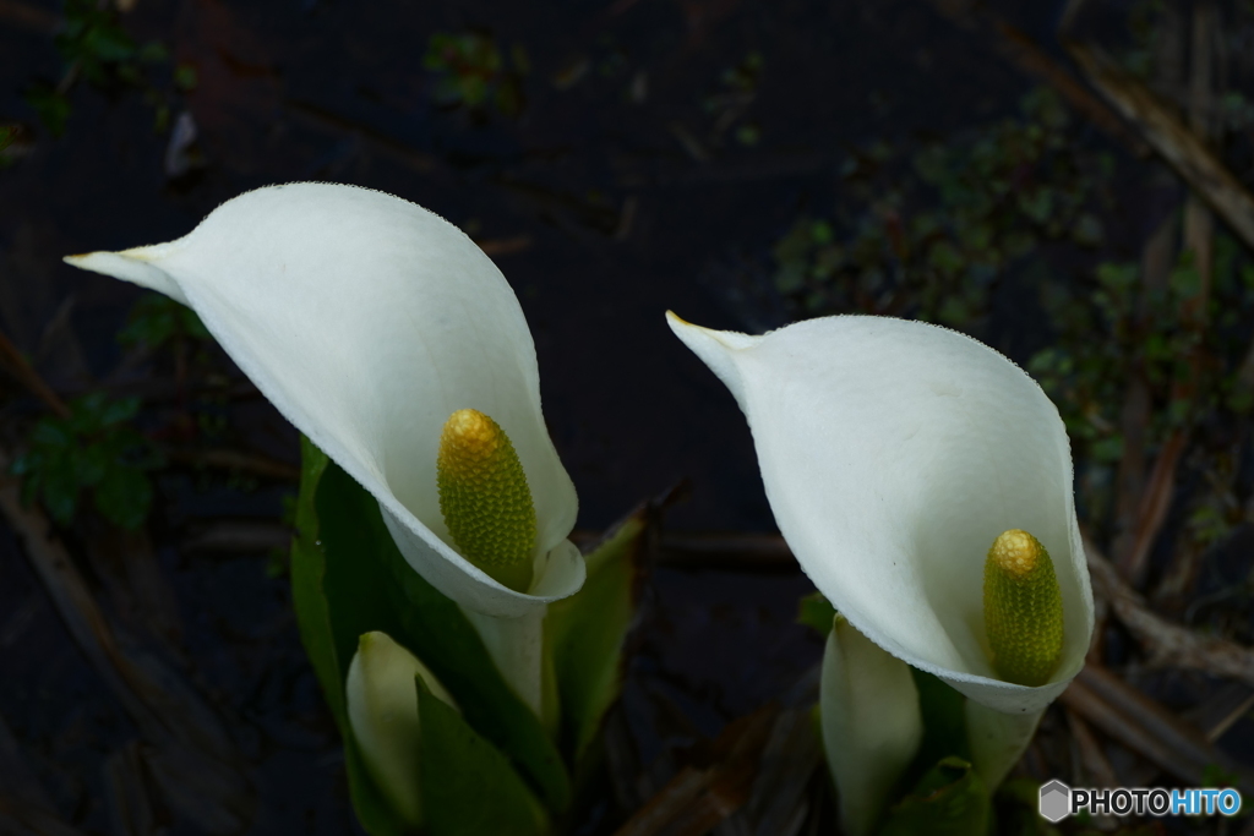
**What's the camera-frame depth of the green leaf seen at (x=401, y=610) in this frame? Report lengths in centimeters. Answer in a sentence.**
In camera coordinates, the green leaf seen at (x=401, y=610) has a depth of 38.1 cm.

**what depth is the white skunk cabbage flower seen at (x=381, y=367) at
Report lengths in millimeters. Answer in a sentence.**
Along the camera's viewing axis, the white skunk cabbage flower seen at (x=381, y=367) is 346 mm out.

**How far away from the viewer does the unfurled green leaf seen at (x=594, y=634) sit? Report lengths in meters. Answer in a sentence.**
Looking through the camera, the unfurled green leaf seen at (x=594, y=634) is about 0.398 m away.

